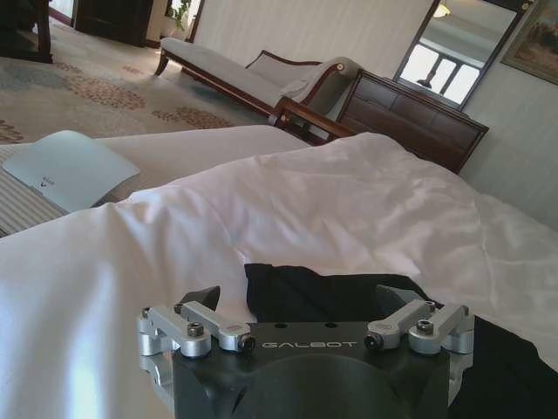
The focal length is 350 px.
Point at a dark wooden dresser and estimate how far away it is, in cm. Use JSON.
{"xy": [434, 131], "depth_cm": 273.2}
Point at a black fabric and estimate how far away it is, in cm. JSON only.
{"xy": [508, 383], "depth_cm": 35.8}
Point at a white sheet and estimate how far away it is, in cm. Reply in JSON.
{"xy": [351, 205], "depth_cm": 64.6}
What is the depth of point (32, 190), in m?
0.583
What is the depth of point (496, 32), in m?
2.741
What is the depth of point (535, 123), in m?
2.813
